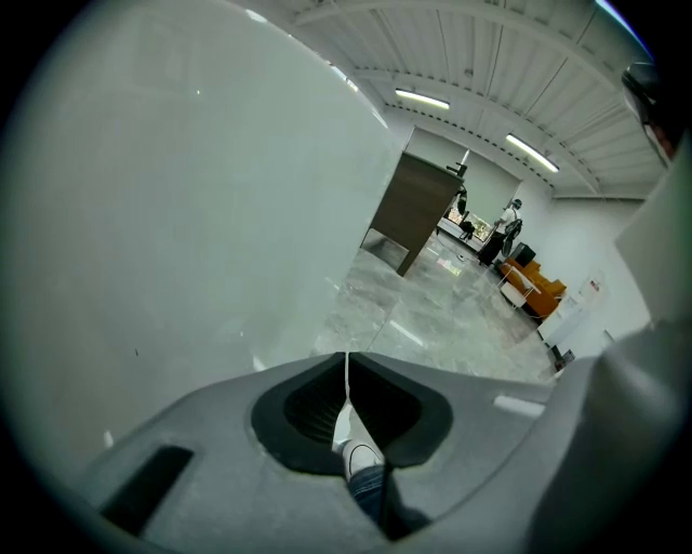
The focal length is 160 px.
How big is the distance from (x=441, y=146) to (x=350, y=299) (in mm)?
5472

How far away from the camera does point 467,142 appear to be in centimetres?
315.1

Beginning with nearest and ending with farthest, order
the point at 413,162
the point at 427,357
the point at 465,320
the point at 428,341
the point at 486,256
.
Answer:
the point at 427,357 < the point at 428,341 < the point at 413,162 < the point at 465,320 < the point at 486,256

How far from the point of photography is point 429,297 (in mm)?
1084

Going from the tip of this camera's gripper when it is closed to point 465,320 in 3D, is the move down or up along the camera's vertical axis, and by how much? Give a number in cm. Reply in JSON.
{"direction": "down", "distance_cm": 31.0}

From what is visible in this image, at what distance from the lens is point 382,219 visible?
43.55 inches

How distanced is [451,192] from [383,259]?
689mm

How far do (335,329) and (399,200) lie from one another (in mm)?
886

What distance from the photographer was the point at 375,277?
3.379ft

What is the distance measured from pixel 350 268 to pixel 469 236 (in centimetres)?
474.2

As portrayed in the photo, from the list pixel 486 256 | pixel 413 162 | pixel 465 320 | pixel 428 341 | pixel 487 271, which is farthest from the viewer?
pixel 486 256

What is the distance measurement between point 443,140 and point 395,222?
16.209 feet

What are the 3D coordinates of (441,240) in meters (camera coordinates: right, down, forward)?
(2.049, -0.648, 3.138)

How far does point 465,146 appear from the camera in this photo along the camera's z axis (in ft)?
10.618

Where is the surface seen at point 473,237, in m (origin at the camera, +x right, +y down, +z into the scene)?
(3.801, -1.003, 4.071)

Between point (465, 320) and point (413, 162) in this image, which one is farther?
point (465, 320)

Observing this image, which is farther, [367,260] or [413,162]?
[367,260]

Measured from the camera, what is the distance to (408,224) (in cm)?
102.4

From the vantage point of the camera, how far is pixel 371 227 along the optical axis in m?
1.177

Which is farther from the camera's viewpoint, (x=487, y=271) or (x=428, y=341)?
(x=487, y=271)

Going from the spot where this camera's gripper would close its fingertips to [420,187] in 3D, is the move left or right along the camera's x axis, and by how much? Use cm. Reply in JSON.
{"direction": "right", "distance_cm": 46.0}

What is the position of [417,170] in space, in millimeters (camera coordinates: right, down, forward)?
(450, -625, 867)

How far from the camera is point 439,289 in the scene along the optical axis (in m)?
1.245

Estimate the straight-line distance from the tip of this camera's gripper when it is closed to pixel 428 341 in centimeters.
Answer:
80.9

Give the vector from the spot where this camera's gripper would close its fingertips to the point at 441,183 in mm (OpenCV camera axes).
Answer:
(570, -580, 714)

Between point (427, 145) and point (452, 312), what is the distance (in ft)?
17.119

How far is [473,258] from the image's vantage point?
3.286 meters
